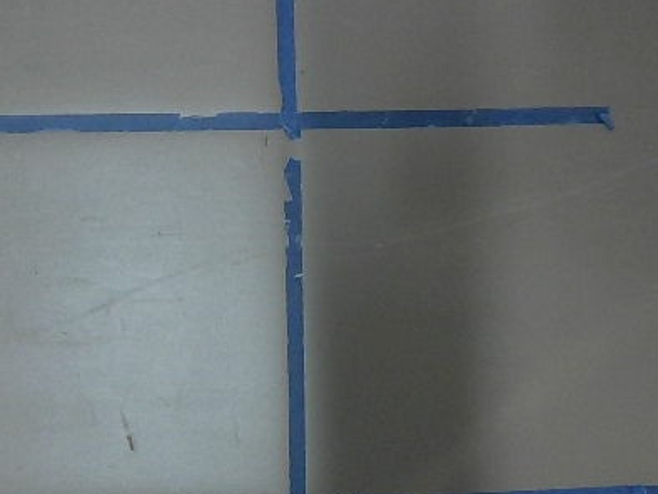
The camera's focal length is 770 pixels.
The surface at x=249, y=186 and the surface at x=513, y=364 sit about 0.194 m from each other.
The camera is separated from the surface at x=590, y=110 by 0.447 m.
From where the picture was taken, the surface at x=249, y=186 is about 0.448 m away.
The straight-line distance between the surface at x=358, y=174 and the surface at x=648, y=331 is 0.203 m.
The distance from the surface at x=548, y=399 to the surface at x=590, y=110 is 0.177 m.
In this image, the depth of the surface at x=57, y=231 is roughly 0.449 m.
